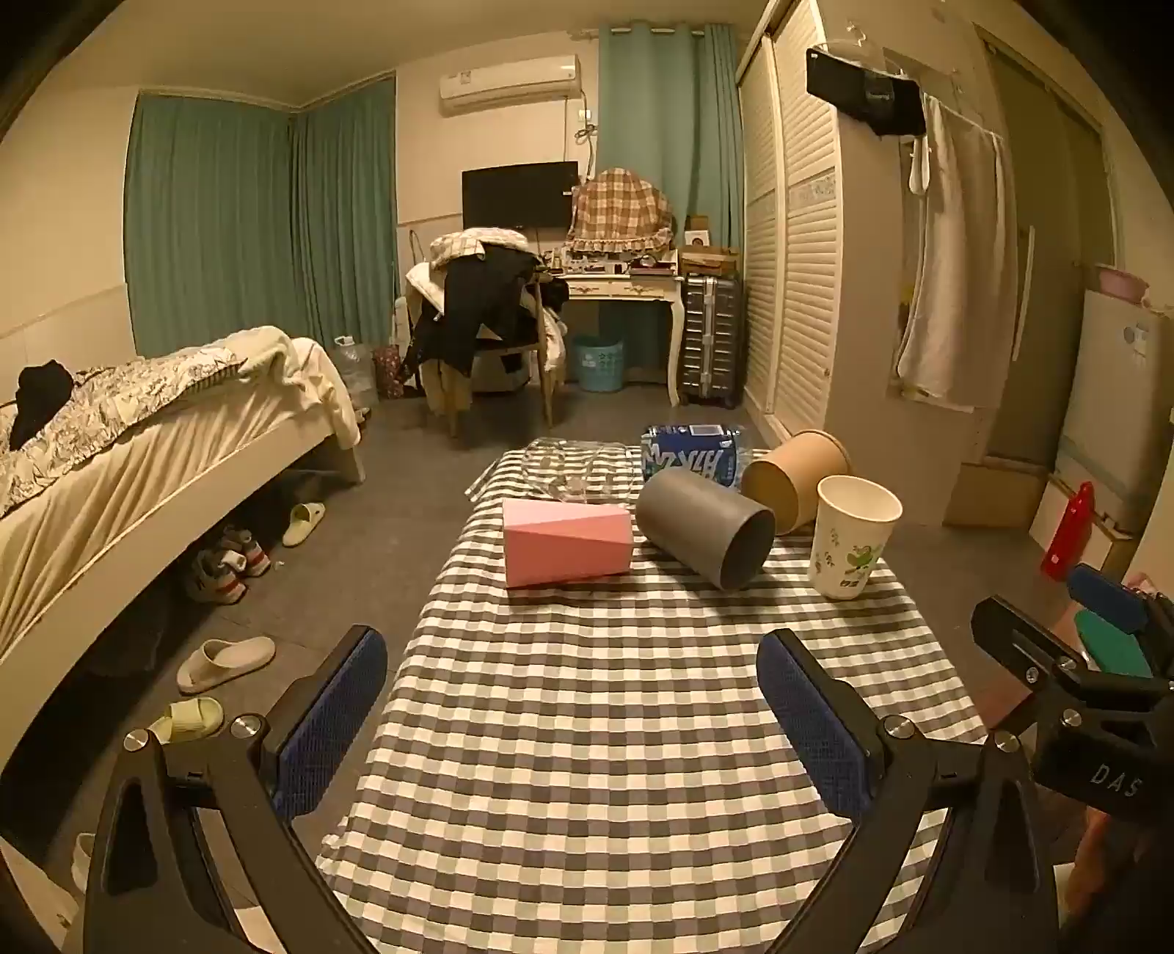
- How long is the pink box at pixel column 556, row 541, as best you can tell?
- Approximately 9.4 centimetres
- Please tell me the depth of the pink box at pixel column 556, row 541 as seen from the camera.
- Approximately 32.3 centimetres
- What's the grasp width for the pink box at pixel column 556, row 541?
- Approximately 5.7 centimetres
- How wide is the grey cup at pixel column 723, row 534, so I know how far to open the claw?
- Approximately 6.5 centimetres
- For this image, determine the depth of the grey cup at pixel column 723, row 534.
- Approximately 30.3 centimetres
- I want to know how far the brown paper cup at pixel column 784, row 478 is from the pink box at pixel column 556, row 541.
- Approximately 20.8 centimetres
